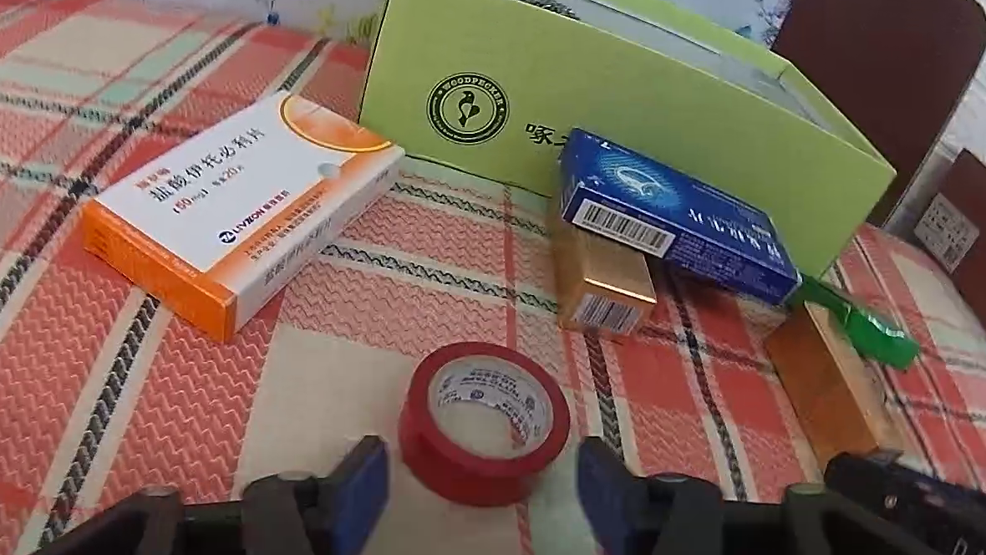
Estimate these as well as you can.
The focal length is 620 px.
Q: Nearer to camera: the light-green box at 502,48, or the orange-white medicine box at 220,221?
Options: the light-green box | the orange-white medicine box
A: the orange-white medicine box
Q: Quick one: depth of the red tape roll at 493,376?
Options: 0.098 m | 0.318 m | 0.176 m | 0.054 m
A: 0.176 m
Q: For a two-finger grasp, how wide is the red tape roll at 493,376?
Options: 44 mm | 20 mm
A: 44 mm
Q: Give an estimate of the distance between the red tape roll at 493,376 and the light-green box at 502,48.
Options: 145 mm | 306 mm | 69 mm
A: 145 mm
